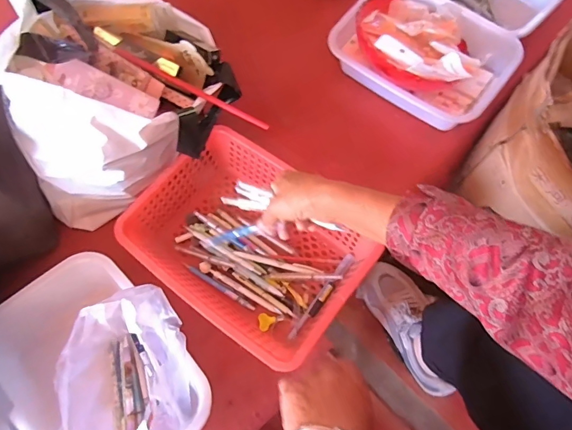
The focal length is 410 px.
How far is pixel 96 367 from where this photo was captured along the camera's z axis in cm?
54.7

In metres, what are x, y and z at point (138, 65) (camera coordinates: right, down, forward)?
(-0.194, -0.197, 0.548)

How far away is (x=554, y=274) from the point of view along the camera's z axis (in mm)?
267

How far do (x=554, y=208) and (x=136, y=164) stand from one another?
587mm

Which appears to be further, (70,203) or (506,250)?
(70,203)

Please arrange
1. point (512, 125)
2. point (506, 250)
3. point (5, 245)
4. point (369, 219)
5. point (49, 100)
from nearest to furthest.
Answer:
1. point (506, 250)
2. point (369, 219)
3. point (49, 100)
4. point (5, 245)
5. point (512, 125)

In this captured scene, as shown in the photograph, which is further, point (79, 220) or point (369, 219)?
point (79, 220)

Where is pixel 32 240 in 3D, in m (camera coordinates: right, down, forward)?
(-0.369, 0.037, 0.607)

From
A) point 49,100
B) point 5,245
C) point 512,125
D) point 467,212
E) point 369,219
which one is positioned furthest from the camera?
point 512,125

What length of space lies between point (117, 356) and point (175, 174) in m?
0.274

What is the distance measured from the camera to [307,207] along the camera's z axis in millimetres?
420

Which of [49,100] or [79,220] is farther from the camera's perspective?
[79,220]

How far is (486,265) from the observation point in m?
0.301

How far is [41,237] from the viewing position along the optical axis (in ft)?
2.056

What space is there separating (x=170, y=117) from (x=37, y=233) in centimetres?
28.6

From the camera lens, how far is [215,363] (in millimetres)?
585

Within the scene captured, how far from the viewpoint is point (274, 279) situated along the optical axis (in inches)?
24.23

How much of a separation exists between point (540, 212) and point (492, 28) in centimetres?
32.8

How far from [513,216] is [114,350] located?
64.5 centimetres

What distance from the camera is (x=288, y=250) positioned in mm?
626

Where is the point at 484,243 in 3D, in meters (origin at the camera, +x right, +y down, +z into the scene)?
(0.147, 0.021, 0.301)

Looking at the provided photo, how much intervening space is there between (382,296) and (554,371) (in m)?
0.473

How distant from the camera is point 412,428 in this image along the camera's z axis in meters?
0.692
